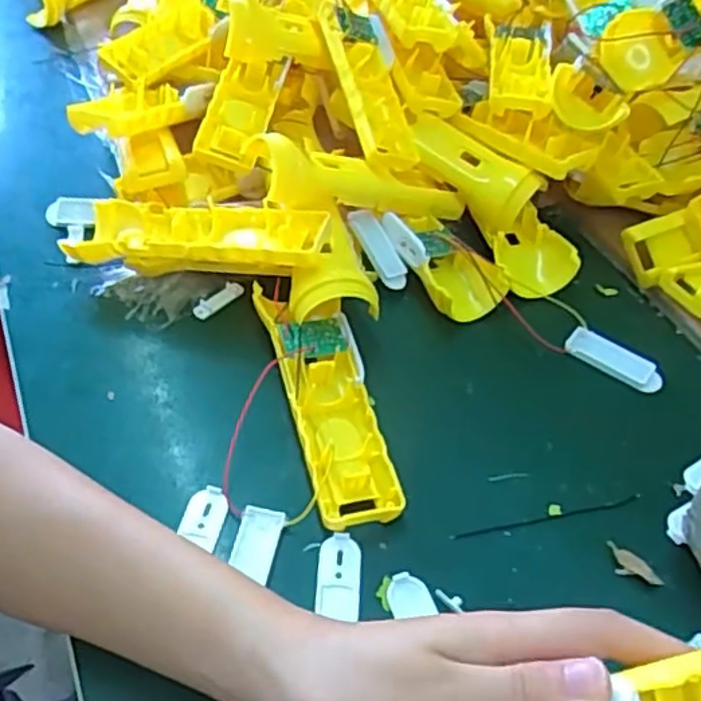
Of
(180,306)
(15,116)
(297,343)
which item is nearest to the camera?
(297,343)

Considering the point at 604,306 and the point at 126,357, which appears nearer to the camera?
the point at 126,357

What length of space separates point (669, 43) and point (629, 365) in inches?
8.89

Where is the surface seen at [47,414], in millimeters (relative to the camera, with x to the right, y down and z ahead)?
(-173, 36, 425)

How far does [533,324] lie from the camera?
483 millimetres

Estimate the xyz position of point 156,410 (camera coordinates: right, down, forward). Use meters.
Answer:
(-0.111, 0.034, 0.426)

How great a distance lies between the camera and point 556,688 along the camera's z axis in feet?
0.795

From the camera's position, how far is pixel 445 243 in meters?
0.498

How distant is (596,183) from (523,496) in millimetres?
241

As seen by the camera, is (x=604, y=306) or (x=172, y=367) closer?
(x=172, y=367)

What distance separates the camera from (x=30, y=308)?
466 millimetres

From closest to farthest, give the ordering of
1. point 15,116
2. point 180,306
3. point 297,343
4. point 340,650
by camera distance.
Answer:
1. point 340,650
2. point 297,343
3. point 180,306
4. point 15,116

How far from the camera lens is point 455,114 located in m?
0.538

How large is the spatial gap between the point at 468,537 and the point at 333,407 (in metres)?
0.100

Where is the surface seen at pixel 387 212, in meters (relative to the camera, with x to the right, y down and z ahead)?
(0.024, -0.091, 0.501)

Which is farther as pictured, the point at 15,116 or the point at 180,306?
the point at 15,116

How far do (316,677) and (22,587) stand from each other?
0.142 meters

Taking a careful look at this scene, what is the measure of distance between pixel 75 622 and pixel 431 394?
0.756ft

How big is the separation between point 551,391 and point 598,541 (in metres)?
0.096

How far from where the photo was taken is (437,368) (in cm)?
46.2

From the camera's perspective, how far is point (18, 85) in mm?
636

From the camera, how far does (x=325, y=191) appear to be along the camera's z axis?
47.3 cm

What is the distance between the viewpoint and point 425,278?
48.0cm
